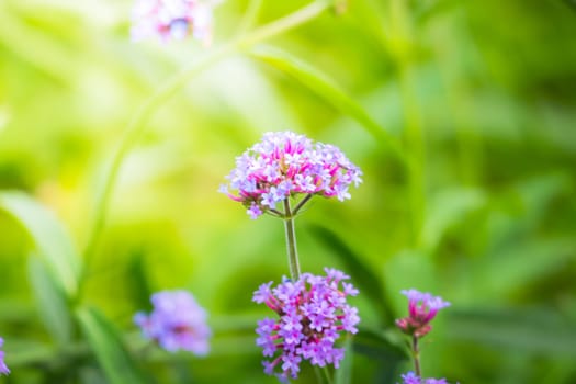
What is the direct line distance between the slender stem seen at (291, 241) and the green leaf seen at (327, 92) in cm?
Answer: approx. 9.3 cm
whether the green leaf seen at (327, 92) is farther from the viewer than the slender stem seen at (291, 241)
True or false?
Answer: true
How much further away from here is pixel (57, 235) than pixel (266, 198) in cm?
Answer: approx. 13.8 cm
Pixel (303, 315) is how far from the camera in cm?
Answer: approx. 27.0 cm
